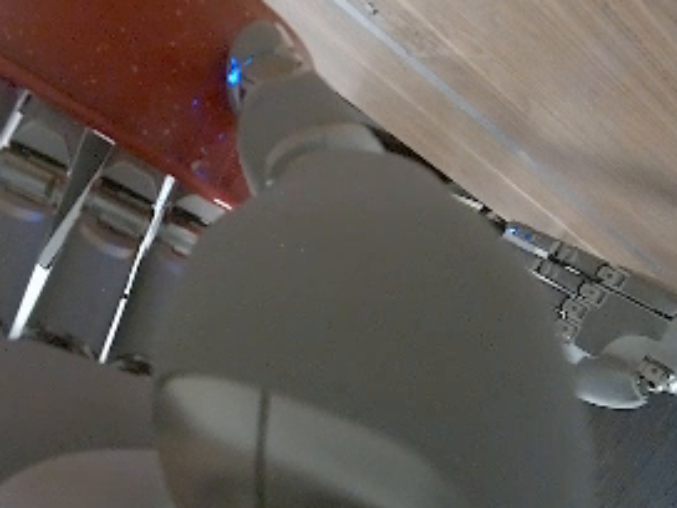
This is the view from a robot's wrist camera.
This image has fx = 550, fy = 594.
<question>How far does the camera sit from the surface at (404, 8) in inches? Just the number.</question>
<answer>19.7</answer>
<question>How far is the surface at (536, 215) from me, looking through this camera in inches? Just the number.</question>
<answer>40.1</answer>
<question>Who's closer to the camera, the surface at (354, 75) or the surface at (392, 38)?</question>
<answer>surface at (392, 38)</answer>
<question>Which is the closer of the two, the surface at (650, 125) or the surface at (344, 65)?</question>
<answer>surface at (650, 125)</answer>
<question>How far away from the viewer does the surface at (650, 53) sit in inches? Just the number.</question>
<answer>16.5</answer>
